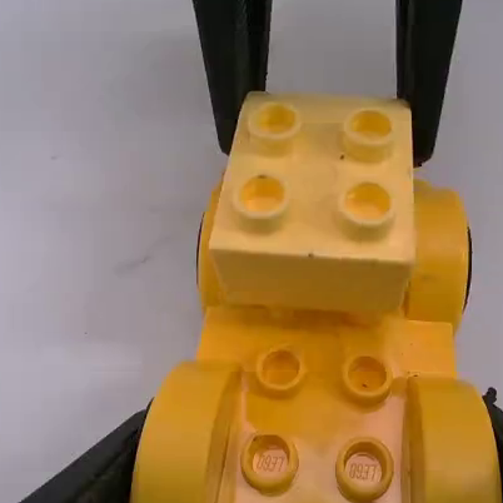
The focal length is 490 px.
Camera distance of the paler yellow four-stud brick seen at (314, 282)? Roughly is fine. 0.08 metres
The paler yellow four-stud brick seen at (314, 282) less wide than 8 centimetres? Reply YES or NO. YES
